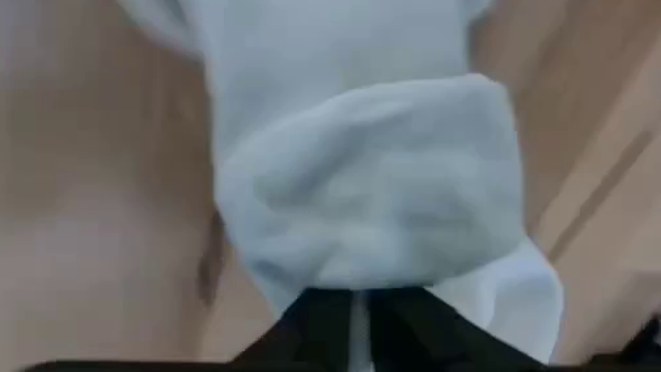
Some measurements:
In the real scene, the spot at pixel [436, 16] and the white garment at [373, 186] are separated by 4.1 cm, point to point.
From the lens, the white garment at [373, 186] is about 9.0 cm away.
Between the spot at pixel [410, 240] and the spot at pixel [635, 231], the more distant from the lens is the spot at pixel [635, 231].
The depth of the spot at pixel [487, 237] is 9.6 cm.
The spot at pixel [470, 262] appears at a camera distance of 9.5 cm.
